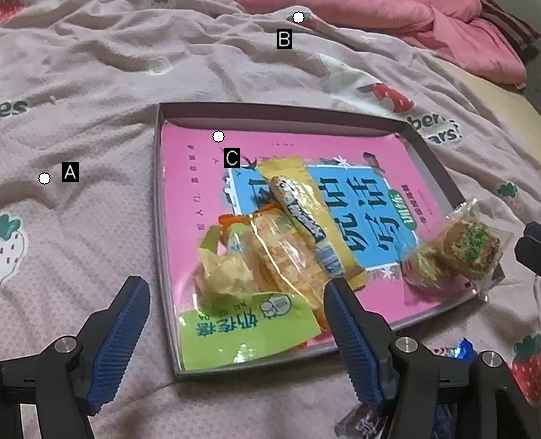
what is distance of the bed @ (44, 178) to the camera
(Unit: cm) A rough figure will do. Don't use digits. Twenty centimetres.
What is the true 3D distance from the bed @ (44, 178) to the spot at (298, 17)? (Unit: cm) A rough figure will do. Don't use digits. Forty-nine centimetres.
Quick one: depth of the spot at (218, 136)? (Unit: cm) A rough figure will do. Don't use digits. Twenty-eight centimetres.
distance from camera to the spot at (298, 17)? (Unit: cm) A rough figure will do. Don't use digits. Forty-seven centimetres.
